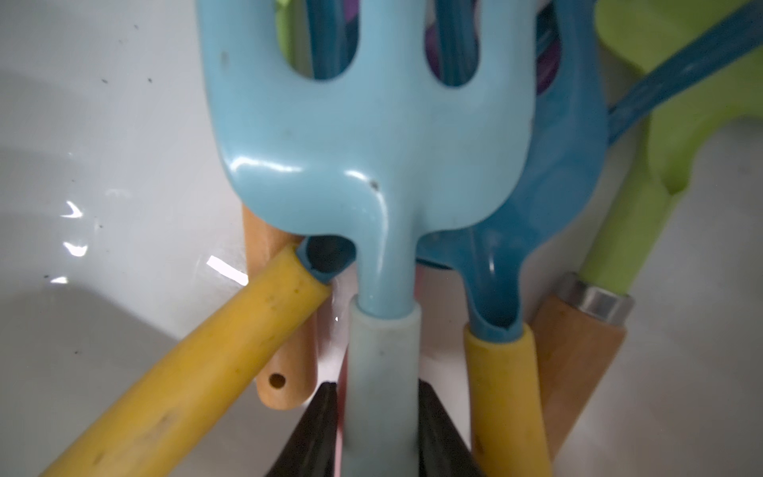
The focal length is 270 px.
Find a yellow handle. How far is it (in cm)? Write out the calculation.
Location: (152, 426)
Endpoints: (164, 357), (220, 416)
Apparent span = √((220 - 164)² + (416 - 357)²) = 81 px
True span ≈ 2.0 cm
Distance = focal length × true span / apparent span = 270 × 2.0 / 81 = 6.7 cm
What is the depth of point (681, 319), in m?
0.091
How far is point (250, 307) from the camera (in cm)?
6.7
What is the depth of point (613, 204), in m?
0.084
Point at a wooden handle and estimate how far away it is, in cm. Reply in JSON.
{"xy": [578, 343], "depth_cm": 8.4}
